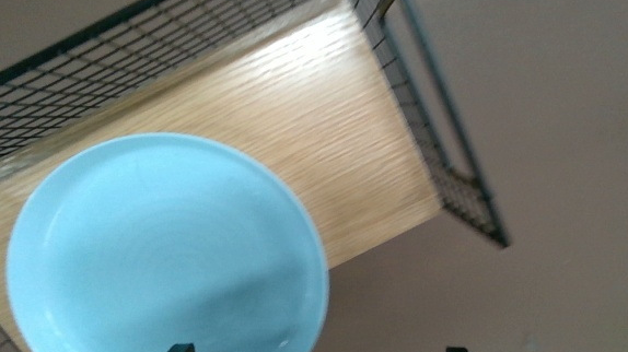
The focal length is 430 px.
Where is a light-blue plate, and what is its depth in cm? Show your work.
Location: (161, 239)
Edge pixels: (11, 240), (325, 306)
Apparent size = √((325 - 11)² + (306 - 240)²) = 321 px
Actual size ≈ 17.1 cm
Depth = focal length × actual size / apparent size = 430 × 17.1 / 321 = 22.9 cm
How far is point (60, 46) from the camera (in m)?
0.173
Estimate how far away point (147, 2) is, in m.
0.168
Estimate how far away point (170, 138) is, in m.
0.218
